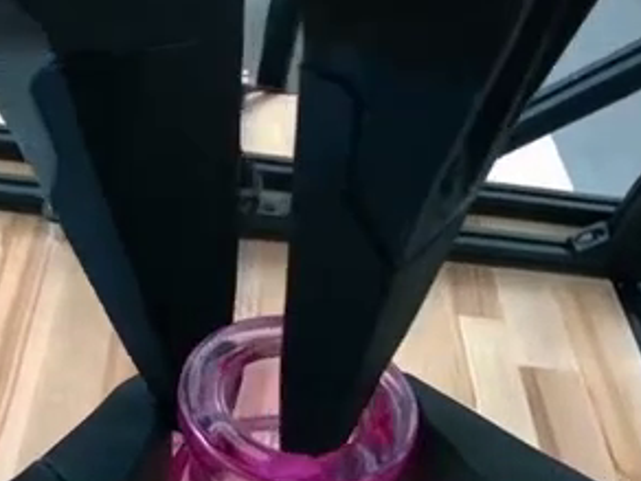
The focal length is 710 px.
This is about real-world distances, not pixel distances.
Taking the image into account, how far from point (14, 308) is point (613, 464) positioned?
0.388m

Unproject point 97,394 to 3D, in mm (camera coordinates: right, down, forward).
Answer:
(-133, 92, 407)

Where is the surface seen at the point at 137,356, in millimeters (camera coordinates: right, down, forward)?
(-25, 16, 95)

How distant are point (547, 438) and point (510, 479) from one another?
0.416m

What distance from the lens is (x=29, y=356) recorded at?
1.354ft

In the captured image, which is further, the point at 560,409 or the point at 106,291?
the point at 560,409

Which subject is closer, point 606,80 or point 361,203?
point 361,203

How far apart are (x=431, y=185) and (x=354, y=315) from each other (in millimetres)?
17

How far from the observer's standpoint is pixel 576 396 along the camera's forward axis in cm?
48.8

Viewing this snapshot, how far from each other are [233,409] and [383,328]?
30mm

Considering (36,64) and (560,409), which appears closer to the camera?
(36,64)

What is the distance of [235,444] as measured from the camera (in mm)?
86

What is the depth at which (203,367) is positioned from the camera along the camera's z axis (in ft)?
0.314

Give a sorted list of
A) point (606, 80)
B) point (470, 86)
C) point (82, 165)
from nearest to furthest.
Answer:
point (470, 86), point (82, 165), point (606, 80)

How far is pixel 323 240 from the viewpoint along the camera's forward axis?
0.071 metres

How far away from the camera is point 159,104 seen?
0.092 meters

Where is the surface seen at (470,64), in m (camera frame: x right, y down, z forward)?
(0.012, -0.014, 0.059)

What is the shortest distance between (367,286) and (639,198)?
50.6cm

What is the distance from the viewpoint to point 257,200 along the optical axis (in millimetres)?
523

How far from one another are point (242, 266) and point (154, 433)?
0.426 metres

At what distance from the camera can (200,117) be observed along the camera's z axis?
0.325ft

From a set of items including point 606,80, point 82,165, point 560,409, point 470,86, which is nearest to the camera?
point 470,86

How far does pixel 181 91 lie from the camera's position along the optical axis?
9.5cm
